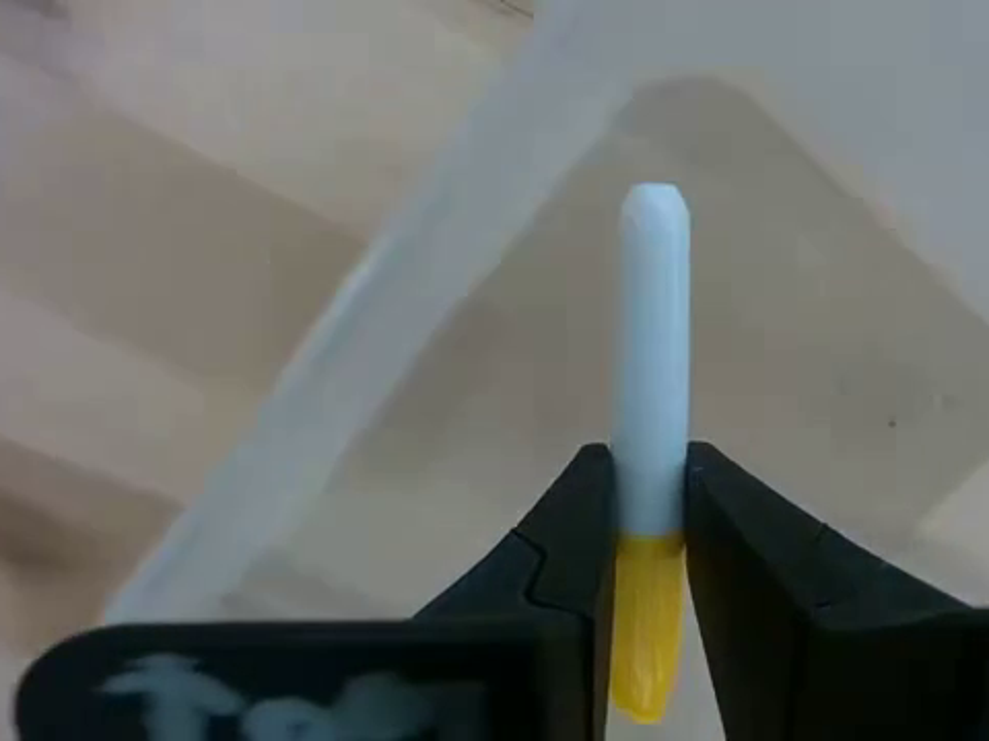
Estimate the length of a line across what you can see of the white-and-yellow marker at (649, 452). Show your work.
Physical span ~ 1.1 cm
Endpoints: (612, 451), (684, 453)
Span in the image = sqrt((684 - 612)**2 + (453 - 451)**2) = 72 px
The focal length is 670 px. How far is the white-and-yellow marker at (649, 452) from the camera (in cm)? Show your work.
Distance = focal length * physical span / span in the image = 670 * 1.1 / 72 = 10.2 cm
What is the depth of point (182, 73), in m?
0.125
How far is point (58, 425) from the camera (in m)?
0.143
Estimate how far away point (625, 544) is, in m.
0.099
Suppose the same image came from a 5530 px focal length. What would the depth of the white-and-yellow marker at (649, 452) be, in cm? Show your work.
Distance = focal length * physical span / span in the image = 5530 * 1.1 / 72 = 84.5 cm
